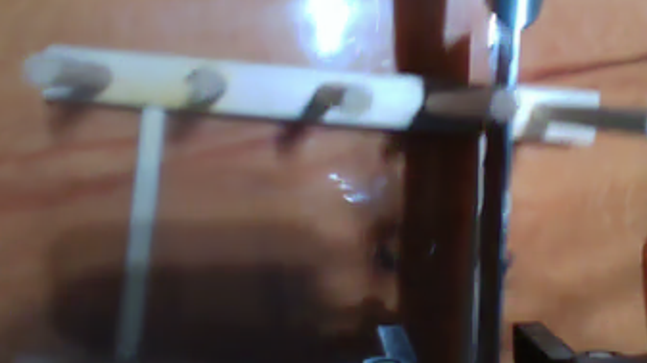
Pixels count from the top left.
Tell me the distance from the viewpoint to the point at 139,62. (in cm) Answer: 32.6 cm
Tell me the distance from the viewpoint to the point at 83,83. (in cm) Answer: 31.0 cm
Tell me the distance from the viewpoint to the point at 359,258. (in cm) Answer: 35.2 cm
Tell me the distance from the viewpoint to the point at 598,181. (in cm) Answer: 35.8 cm
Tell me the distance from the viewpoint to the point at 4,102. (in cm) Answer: 33.7 cm
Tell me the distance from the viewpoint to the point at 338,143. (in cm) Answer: 34.8 cm
